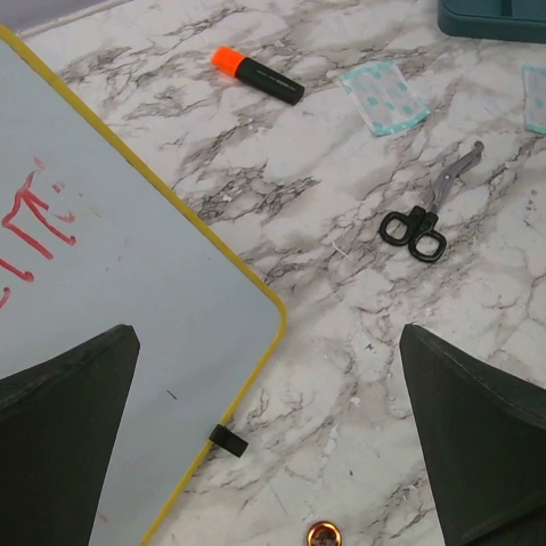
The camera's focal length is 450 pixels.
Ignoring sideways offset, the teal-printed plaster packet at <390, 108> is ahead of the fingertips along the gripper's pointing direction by 14.0 inches.
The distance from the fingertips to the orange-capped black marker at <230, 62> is 16.4 inches.
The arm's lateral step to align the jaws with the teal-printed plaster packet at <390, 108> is 4.5 inches to the right.
